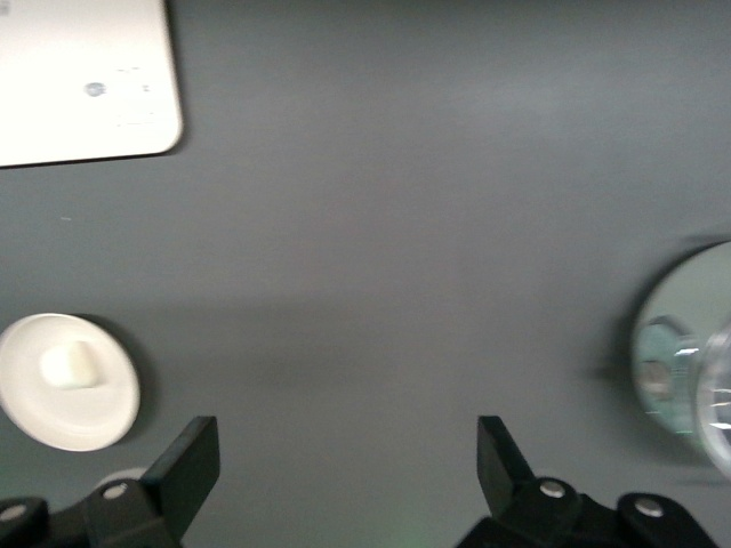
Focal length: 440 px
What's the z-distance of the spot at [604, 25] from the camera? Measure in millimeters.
462 mm.
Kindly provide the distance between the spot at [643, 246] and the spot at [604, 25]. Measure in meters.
0.24 m.
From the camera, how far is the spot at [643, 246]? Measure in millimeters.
507 mm.
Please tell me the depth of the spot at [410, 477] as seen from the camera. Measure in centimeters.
60 cm.
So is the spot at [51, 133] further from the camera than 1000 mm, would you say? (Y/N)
N.
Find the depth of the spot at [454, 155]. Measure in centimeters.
50 cm.
